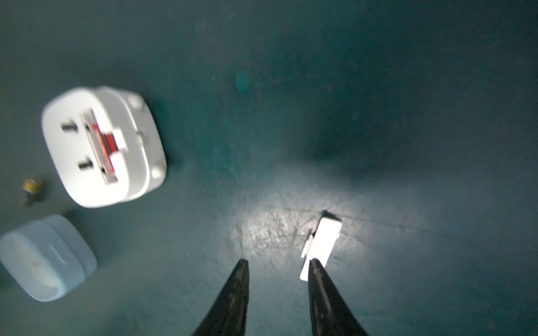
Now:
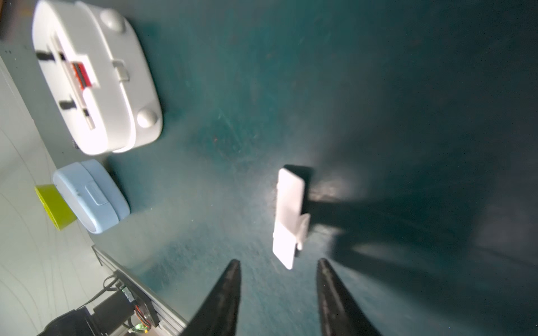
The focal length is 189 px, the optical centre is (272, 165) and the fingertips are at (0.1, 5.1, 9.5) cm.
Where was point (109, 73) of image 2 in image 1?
[135, 140]
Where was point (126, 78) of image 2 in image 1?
[145, 143]
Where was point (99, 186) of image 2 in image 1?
[66, 243]
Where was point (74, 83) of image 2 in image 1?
[97, 148]
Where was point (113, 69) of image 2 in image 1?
[137, 137]
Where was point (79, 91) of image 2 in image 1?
[101, 154]
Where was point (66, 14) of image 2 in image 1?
[106, 101]
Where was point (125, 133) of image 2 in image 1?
[141, 184]
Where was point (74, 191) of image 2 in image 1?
[35, 252]
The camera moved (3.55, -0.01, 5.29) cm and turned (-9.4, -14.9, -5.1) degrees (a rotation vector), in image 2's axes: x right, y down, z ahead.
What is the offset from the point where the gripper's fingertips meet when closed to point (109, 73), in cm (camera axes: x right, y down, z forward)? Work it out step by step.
Same point in image 1: (135, 140)
Lens distortion: small
With the camera's turn undone = (135, 140) rotated by (9.4, 14.9, 5.1) degrees = (199, 104)
Parallax in x = 199 - 109 = 90 px
Pixels from centre = 199 - 272 = -73 px
Depth = (focal length * move right - pixels from centre * move ahead) / parallax = (189 * 3.55 - (-73) * 5.29) / 90 = (670.95 - (-386.17)) / 90 = 1057.12 / 90 = 11.7 cm
Right of the camera: about -10.1 cm
Down from the camera: about -5.4 cm
From the fingertips = (right, down, depth) - fingertips = (-10.1, -5.4, 11.7) - (0.1, 5.1, 9.5) = (-10.2, -10.5, 2.2) cm
Between the fingers? no
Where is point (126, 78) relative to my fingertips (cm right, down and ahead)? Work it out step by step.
Same point in image 1: (145, 143)
Lens distortion: small
With the camera's turn undone = (145, 143) rotated by (9.4, 14.9, 5.1) degrees = (207, 107)
Parallax in x = 207 - 126 = 81 px
Pixels from centre = 207 - 272 = -65 px
Depth = (focal length * move right - pixels from centre * move ahead) / parallax = (189 * 3.55 - (-65) * 5.29) / 81 = (670.95 - (-343.85)) / 81 = 1014.8 / 81 = 12.5 cm
Right of the camera: about -9.7 cm
Down from the camera: about -5.4 cm
From the fingertips = (right, down, depth) - fingertips = (-9.7, -5.4, 12.5) - (0.1, 5.1, 9.5) = (-9.8, -10.5, 3.0) cm
Between the fingers? no
